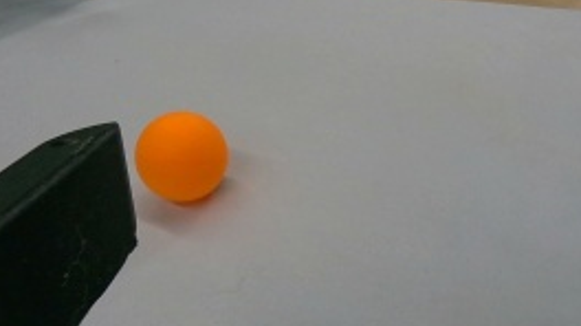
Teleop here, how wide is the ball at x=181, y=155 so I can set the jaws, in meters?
It's about 0.040 meters across.

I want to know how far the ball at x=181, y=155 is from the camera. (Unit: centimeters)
It's about 20.0 centimeters away.

